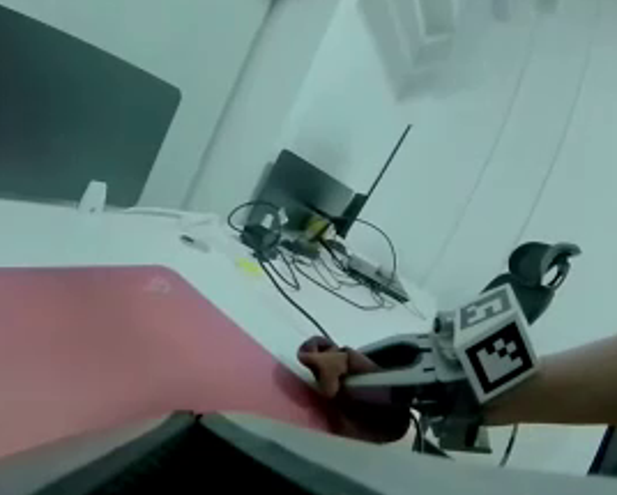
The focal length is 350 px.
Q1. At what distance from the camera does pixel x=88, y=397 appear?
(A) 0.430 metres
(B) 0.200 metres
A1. (B)

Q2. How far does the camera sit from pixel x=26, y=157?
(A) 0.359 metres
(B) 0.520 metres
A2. (A)

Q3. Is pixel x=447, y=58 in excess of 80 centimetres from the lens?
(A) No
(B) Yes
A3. (B)

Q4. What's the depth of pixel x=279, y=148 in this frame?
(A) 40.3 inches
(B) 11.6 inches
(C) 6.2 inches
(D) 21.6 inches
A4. (A)

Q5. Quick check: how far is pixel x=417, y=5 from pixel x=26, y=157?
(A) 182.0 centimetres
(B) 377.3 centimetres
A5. (A)

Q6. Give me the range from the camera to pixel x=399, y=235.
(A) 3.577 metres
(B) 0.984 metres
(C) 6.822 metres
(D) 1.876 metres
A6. (D)

